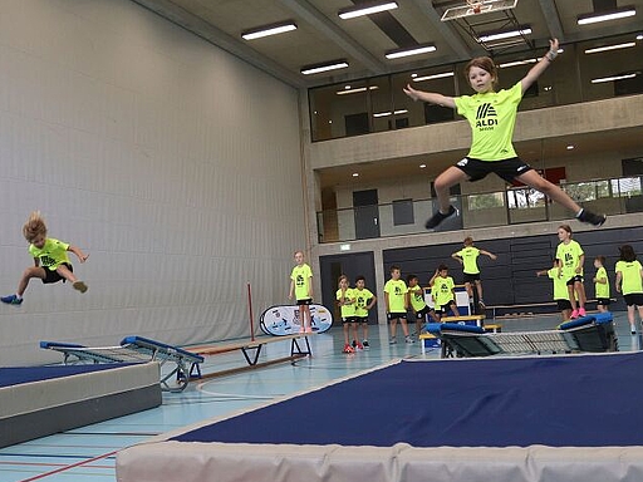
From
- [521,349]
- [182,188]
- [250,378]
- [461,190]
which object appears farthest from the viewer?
[461,190]

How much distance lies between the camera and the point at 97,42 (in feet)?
54.1

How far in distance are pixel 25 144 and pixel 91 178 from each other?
1950 mm

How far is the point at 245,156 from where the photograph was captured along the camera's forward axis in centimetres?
2255

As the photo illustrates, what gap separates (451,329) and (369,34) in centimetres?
1616

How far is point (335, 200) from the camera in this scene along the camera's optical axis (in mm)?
31807

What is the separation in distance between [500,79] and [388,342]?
1295 cm

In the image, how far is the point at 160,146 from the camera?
1842 centimetres

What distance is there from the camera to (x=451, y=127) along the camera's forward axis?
994 inches

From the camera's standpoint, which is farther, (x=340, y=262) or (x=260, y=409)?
(x=340, y=262)

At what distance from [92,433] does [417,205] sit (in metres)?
18.9

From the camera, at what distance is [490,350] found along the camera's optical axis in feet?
29.0

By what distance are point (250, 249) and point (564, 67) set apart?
40.8ft

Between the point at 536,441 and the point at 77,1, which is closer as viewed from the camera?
the point at 536,441

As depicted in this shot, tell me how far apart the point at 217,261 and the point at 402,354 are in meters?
8.53

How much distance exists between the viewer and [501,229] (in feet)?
80.7

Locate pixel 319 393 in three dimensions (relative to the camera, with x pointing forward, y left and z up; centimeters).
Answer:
(458, 1, -92)

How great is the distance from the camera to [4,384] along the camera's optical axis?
7109 mm

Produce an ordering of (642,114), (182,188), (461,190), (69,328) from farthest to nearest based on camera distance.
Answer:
(461,190)
(642,114)
(182,188)
(69,328)

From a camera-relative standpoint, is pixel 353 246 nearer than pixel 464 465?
No

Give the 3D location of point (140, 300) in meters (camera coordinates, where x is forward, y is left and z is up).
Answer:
(16.91, 4.08, -1.34)

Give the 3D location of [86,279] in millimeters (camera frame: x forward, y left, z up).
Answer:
(15204, 4766, -775)

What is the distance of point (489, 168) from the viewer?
5.57 meters
